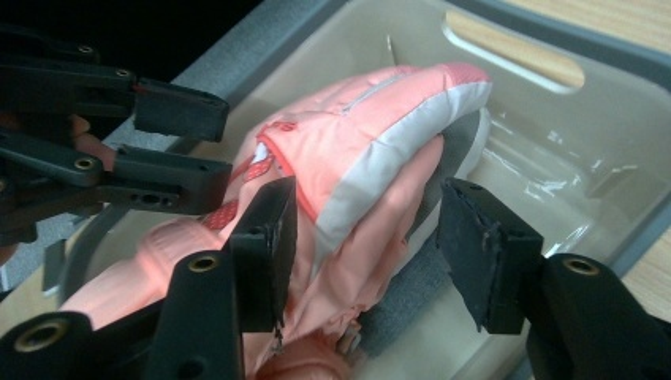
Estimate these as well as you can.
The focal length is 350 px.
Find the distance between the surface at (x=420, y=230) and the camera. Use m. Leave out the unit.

0.179

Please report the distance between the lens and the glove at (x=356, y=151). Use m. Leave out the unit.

0.128

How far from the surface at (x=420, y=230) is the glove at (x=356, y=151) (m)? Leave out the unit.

0.072

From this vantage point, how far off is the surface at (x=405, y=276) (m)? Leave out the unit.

0.198

